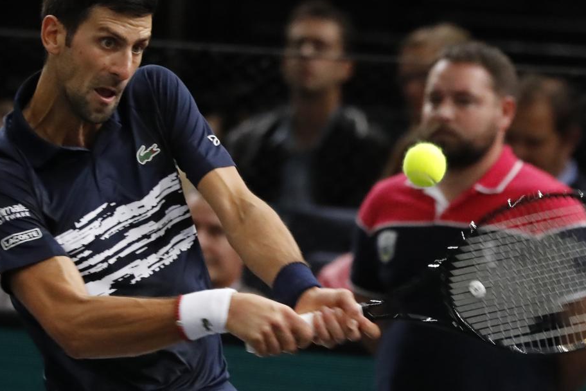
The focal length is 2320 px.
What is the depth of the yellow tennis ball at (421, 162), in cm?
718.7
